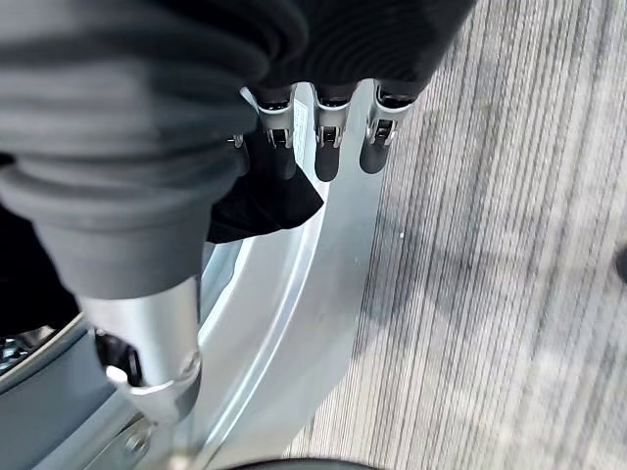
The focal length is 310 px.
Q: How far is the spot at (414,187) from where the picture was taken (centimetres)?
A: 40 cm
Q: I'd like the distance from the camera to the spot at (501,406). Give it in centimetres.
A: 38 cm
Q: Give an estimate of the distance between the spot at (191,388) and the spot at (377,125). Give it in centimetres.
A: 12 cm
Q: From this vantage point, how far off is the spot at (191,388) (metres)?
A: 0.09 m
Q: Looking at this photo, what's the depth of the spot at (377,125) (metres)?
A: 0.13 m
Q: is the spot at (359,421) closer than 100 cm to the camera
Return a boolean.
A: true
